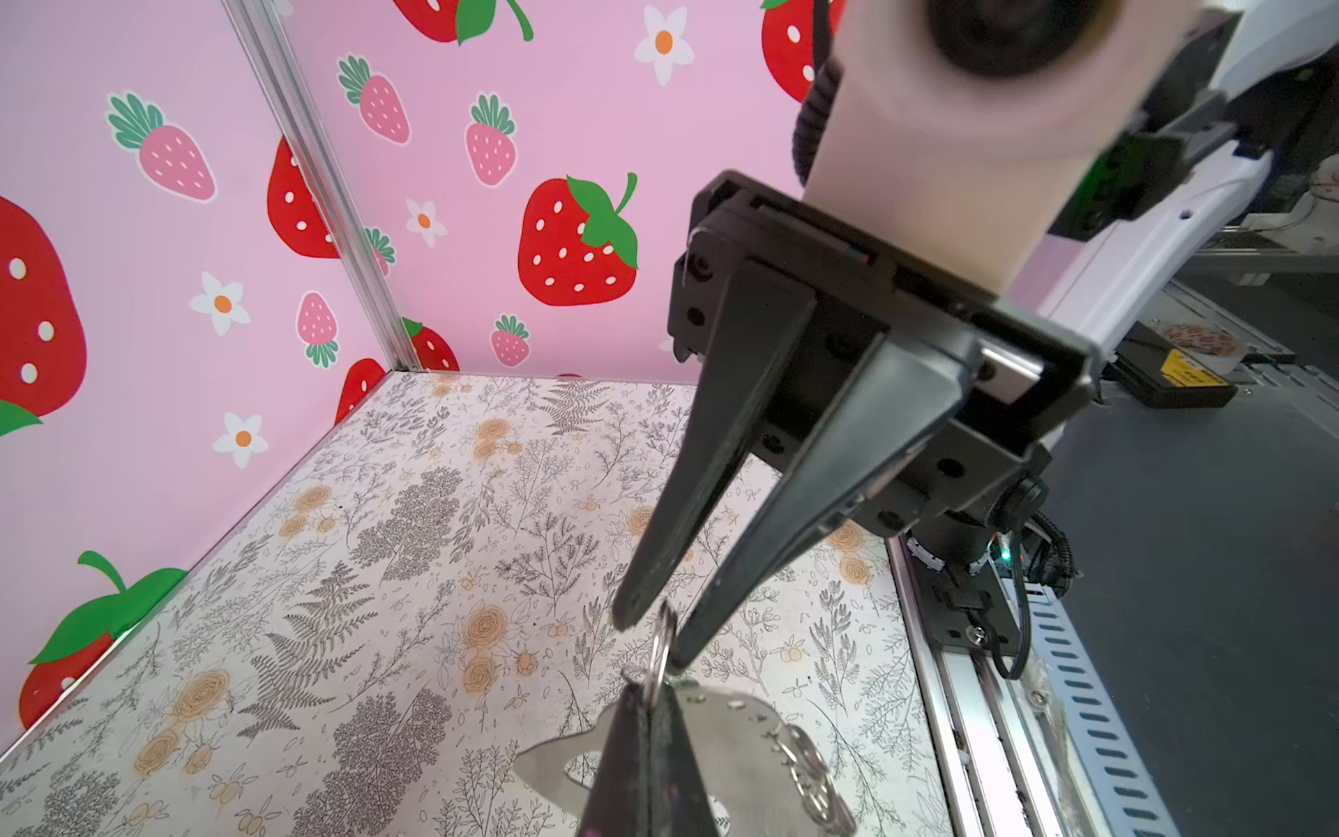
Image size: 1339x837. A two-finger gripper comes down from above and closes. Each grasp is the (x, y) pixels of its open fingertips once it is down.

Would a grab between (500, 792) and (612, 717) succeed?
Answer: Yes

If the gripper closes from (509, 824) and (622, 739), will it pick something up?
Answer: No

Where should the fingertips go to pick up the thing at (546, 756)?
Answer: [[551, 725], [568, 786]]

